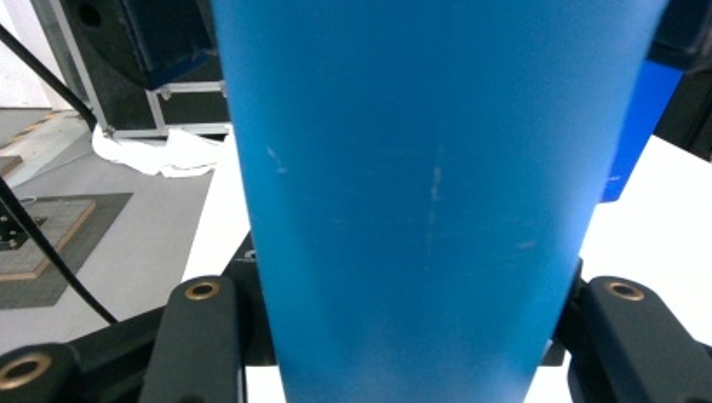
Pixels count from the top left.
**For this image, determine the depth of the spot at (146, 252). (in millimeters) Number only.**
1300

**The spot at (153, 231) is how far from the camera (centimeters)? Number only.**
139.5

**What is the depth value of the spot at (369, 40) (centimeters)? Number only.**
3.8

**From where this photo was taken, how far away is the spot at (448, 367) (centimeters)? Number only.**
6.4

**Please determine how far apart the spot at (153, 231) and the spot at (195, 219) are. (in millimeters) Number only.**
151

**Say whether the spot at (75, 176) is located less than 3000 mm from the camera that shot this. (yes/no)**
Yes.

